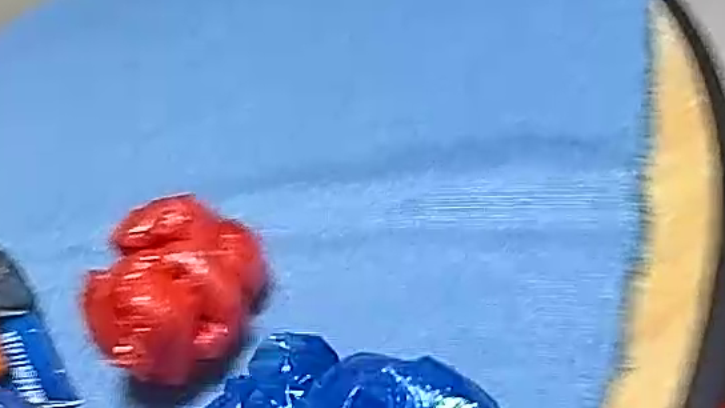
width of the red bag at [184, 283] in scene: 5.1 centimeters.
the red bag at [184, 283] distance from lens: 27.7 centimeters.
